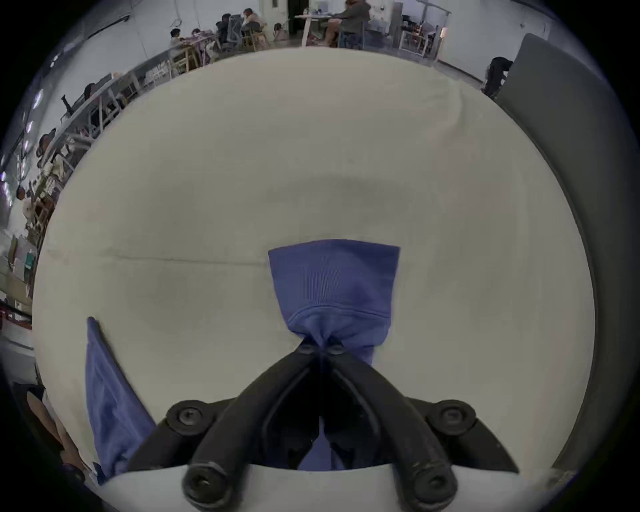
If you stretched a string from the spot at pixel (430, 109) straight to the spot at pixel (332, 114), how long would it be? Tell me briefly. They're about 18.2 centimetres apart.
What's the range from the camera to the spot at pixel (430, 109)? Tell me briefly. Somewhere near 22.4 centimetres.
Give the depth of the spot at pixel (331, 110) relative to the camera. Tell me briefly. About 21.6 centimetres.
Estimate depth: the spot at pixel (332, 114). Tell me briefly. Close to 21.6 centimetres.
